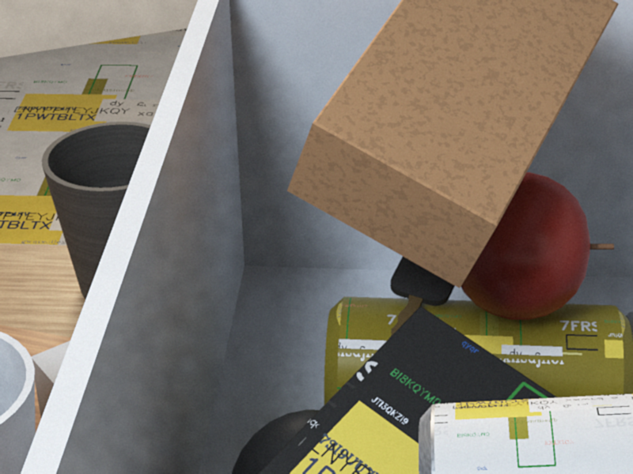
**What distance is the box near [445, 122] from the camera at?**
514 mm.

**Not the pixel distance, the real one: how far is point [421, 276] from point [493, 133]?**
It comes to 106 mm.

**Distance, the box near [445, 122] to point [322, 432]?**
That's roughly 125 mm.

